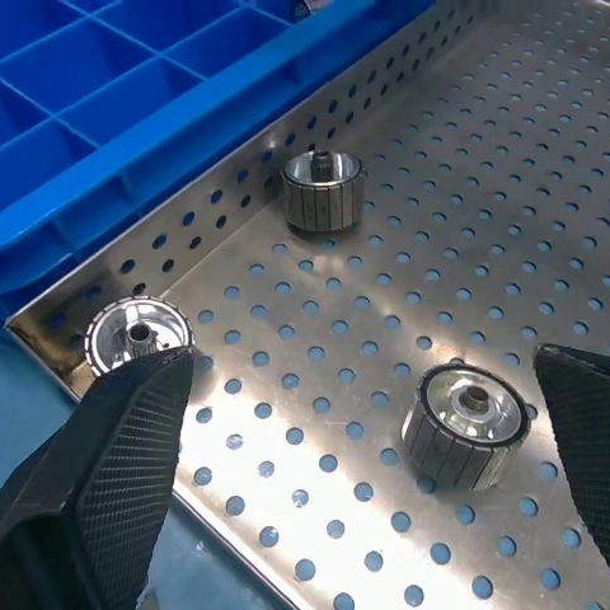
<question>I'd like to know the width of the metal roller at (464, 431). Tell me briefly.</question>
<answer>The real width of the metal roller at (464, 431) is roughly 0.033 meters.</answer>
